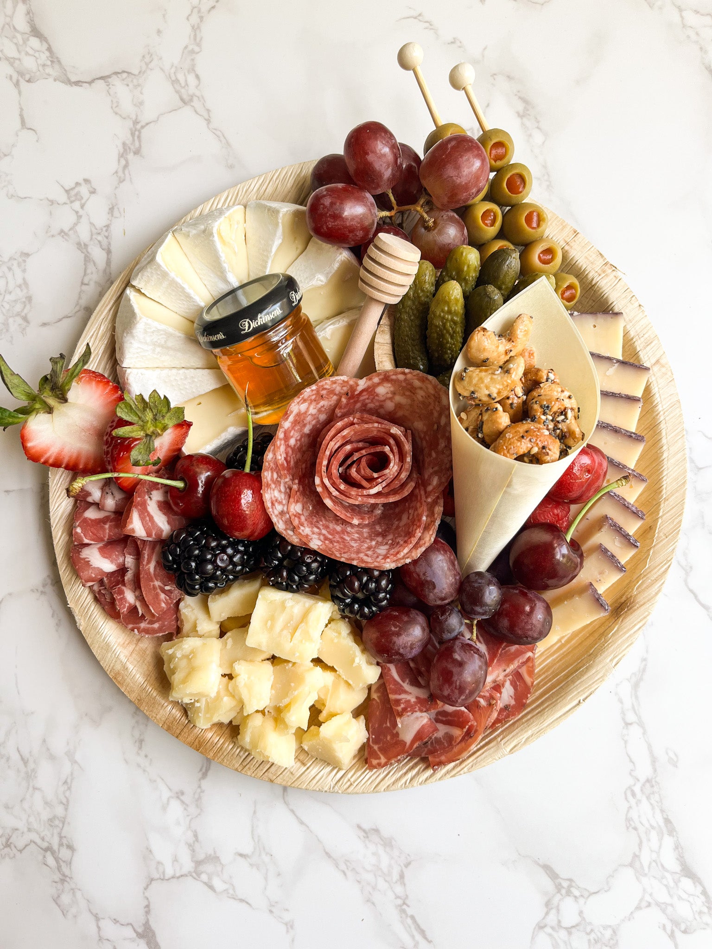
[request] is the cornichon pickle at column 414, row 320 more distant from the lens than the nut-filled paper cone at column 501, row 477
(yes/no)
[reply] yes
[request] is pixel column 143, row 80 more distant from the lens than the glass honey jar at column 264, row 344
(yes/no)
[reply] yes
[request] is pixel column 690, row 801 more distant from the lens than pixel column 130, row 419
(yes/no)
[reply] yes
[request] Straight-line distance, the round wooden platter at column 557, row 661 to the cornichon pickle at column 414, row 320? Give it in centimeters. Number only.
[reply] 15.1
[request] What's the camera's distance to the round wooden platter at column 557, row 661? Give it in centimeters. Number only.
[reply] 35.1
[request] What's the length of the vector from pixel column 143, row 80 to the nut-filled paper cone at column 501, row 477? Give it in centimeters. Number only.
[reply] 26.9
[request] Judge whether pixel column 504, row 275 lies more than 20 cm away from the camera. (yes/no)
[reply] yes
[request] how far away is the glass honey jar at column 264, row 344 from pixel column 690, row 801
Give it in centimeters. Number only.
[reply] 27.9
